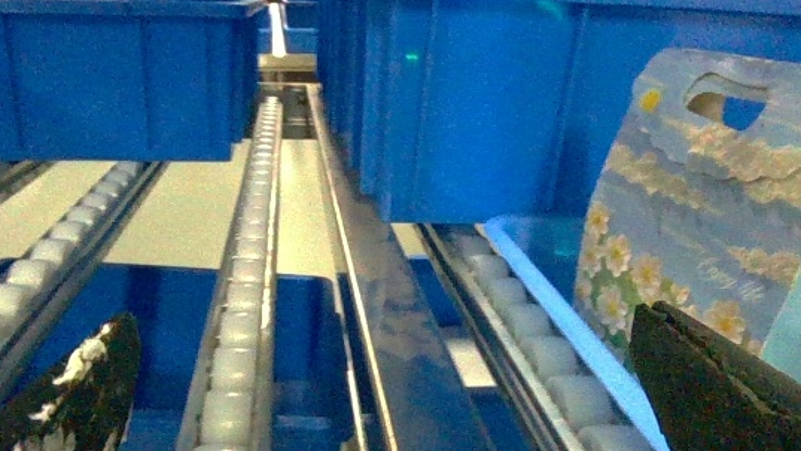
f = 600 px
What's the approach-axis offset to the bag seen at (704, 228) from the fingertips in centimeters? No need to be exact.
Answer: 15
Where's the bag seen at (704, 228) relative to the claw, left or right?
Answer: right
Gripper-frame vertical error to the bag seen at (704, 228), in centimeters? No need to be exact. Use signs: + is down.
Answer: 8
